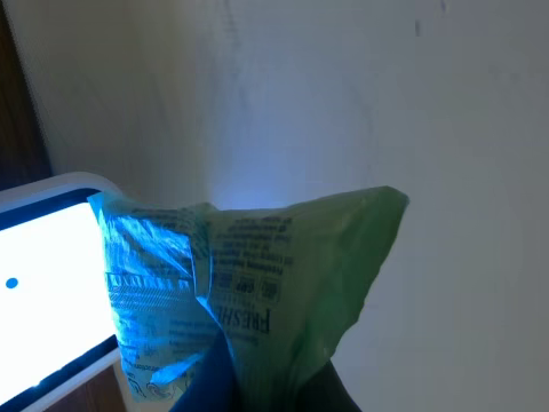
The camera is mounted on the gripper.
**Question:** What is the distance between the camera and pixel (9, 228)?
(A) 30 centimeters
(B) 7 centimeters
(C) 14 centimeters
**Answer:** C

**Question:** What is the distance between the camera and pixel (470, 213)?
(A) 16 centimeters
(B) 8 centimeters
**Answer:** A

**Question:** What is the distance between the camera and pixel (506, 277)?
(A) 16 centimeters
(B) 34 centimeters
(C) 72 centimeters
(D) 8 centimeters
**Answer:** A

